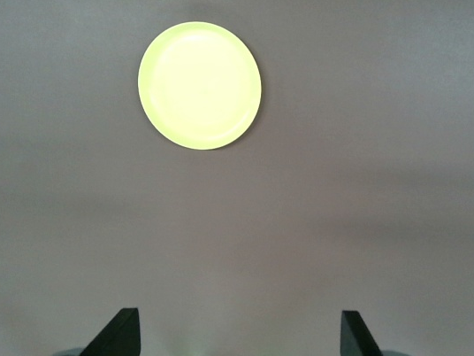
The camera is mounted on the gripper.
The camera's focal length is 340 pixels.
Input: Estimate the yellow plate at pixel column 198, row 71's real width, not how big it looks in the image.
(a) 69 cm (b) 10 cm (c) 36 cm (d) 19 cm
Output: d
